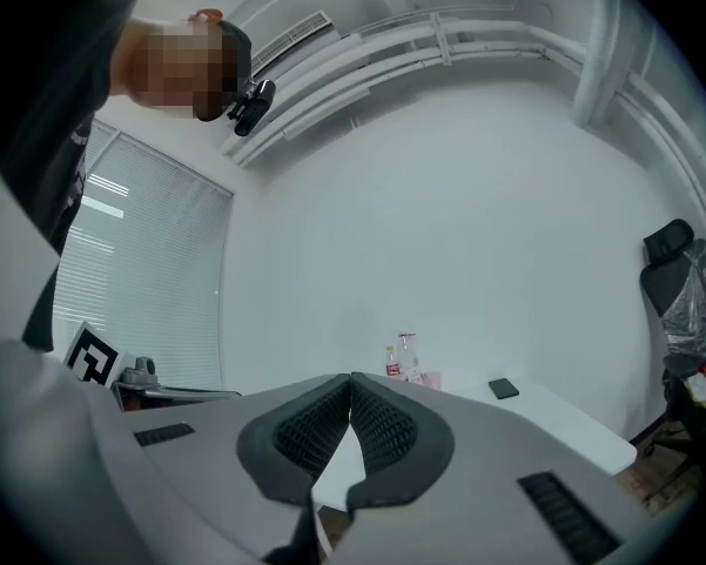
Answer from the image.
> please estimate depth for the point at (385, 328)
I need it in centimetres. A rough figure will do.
82 centimetres
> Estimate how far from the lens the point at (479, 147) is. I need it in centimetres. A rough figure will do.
78 centimetres
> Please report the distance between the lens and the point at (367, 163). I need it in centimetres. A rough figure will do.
110 centimetres
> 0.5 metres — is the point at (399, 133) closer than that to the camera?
no
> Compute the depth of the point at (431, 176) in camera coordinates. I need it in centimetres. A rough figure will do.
88 centimetres
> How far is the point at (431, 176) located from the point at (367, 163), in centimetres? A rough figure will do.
47 centimetres
